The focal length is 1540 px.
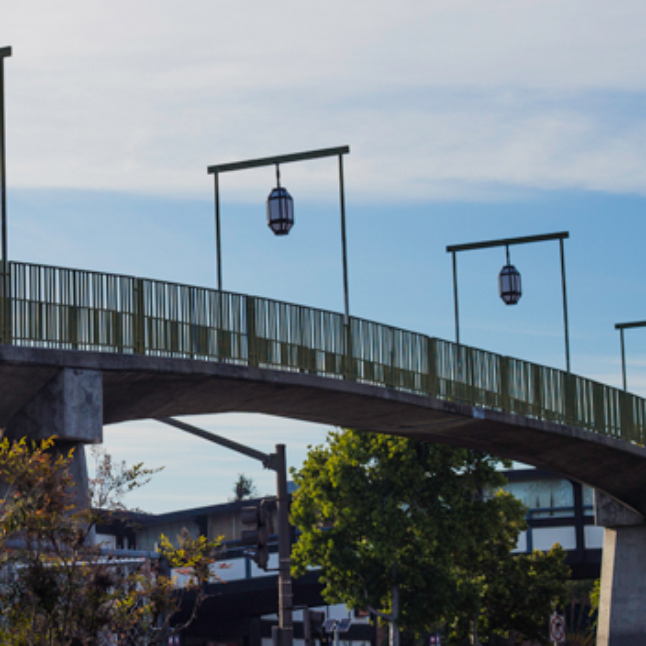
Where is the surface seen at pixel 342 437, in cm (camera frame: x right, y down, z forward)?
(59, 351, 4756)

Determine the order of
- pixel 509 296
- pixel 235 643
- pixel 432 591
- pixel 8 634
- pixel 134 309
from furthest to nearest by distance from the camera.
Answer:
pixel 235 643 > pixel 432 591 > pixel 509 296 > pixel 134 309 > pixel 8 634

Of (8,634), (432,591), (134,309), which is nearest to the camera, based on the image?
(8,634)

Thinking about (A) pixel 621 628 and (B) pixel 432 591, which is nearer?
(A) pixel 621 628

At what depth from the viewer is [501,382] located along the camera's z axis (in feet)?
97.6

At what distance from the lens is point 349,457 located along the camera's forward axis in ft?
154

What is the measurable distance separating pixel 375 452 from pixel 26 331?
27.4m

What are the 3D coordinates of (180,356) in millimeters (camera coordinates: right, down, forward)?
(-2041, 487, 22162)

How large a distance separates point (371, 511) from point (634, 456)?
14.5 meters

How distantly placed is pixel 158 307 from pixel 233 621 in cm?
4778

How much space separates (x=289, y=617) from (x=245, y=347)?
18.4 ft

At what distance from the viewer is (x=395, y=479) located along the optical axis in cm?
4627

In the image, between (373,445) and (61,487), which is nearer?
(61,487)

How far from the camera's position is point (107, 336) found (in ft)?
69.5

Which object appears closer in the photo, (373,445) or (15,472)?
(15,472)

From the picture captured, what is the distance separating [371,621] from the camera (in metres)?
76.4

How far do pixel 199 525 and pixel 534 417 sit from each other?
5032 centimetres

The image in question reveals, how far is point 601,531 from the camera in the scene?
6879 centimetres

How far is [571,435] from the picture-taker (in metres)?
31.1

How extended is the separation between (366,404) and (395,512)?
65.6ft

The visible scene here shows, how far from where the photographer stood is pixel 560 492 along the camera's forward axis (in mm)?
70176

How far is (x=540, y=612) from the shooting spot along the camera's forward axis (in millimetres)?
53863

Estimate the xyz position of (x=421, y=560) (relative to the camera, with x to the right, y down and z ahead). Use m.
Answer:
(2.92, 7.07, 46.51)
